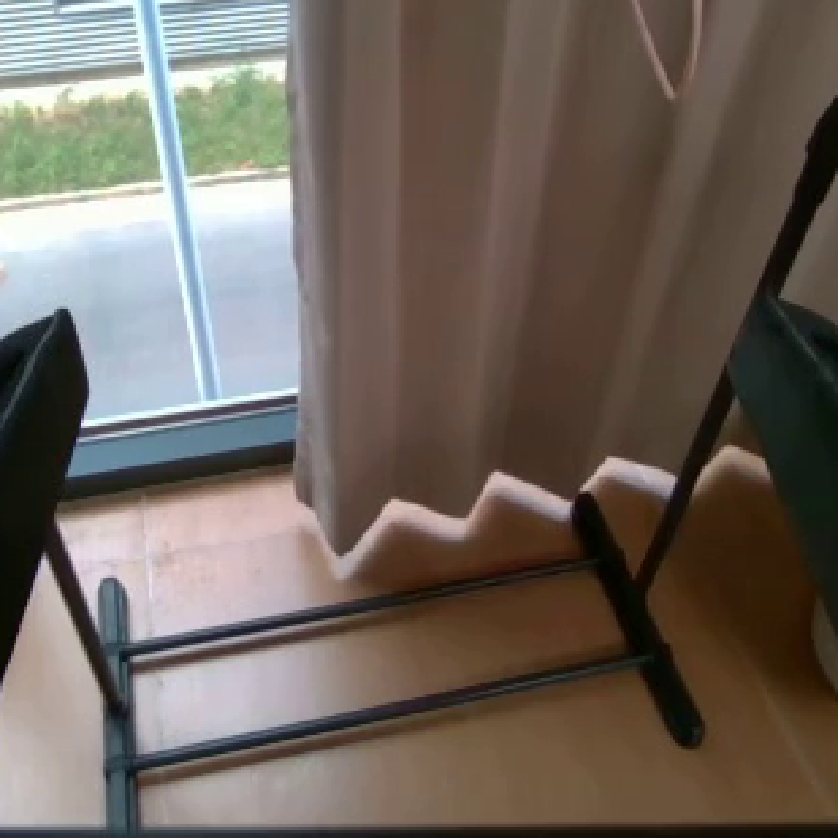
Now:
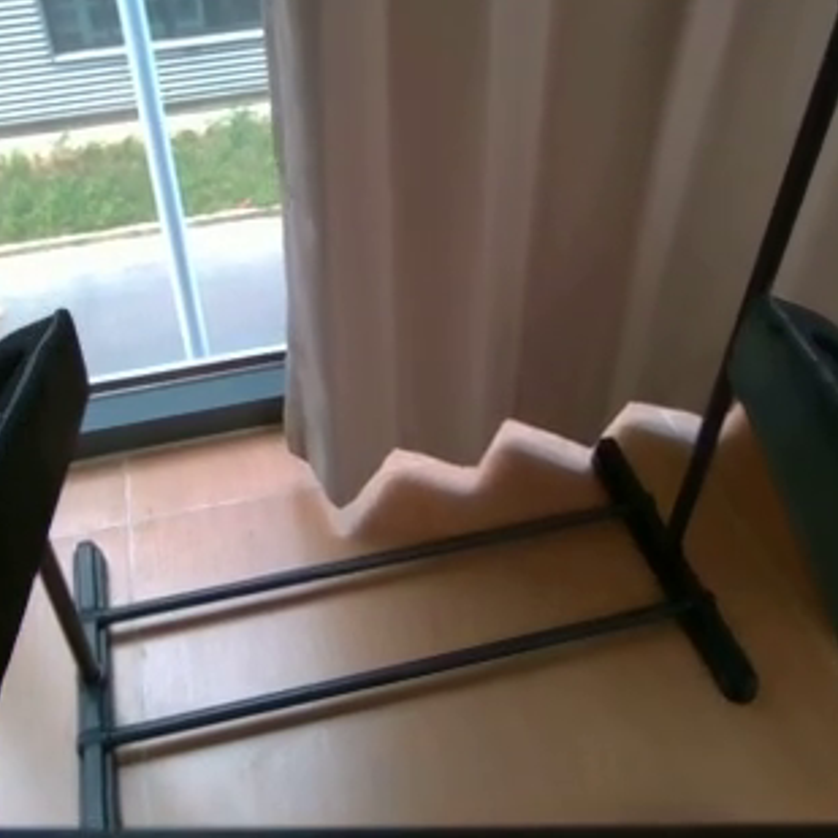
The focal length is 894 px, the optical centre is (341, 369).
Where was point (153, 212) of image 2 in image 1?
[156, 172]
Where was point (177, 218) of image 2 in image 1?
[181, 184]
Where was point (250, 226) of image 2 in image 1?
[251, 187]
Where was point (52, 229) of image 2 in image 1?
[55, 184]
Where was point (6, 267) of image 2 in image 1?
[8, 221]
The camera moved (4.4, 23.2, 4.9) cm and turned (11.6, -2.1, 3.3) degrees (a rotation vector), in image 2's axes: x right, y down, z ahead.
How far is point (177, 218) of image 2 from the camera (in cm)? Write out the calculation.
Same point in image 1: (181, 184)
Lens distortion: small
Without the rotation = (181, 184) rotated by (-11.6, 2.1, -3.3) degrees = (213, 376)
Disparity in y = 376 - 218 = 158 px
Pixels from centre = 376 - 369 = 7 px
Depth = (focal length × move down - pixels from centre × move ahead) / disparity = (894 × 23.2 - 7 × 4.9) / 158 = (20740.8 - 34.3) / 158 = 20706.5 / 158 = 131.1 cm
